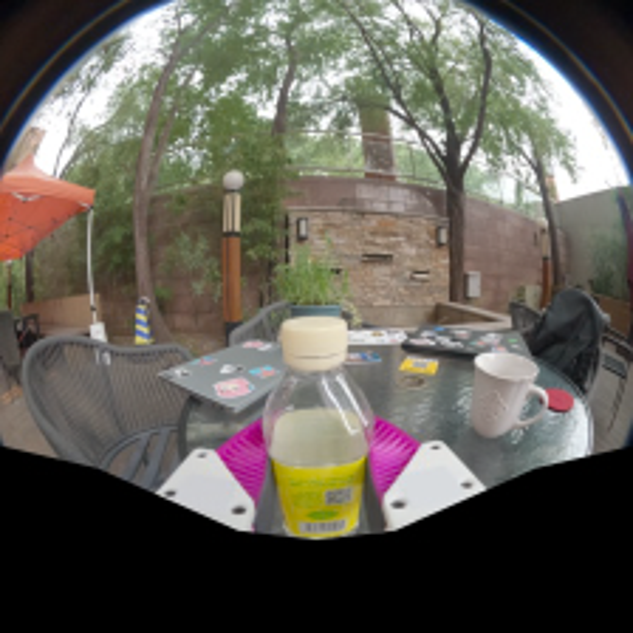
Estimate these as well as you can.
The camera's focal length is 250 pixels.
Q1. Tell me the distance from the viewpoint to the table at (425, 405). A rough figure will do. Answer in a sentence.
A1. The z-distance from the camera to the table at (425, 405) is 0.3 metres.

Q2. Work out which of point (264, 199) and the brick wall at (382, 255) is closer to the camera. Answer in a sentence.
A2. Of the brick wall at (382, 255) and point (264, 199), the one nearer the lens is point (264, 199).

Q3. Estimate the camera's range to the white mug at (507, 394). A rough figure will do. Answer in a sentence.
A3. The photo places the white mug at (507, 394) at a depth of 0.2 metres.

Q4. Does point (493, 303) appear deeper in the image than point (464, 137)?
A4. yes

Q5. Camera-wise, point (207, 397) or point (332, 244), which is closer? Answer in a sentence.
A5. Of the two, point (207, 397) and point (332, 244), the one nearest the camera is point (207, 397).

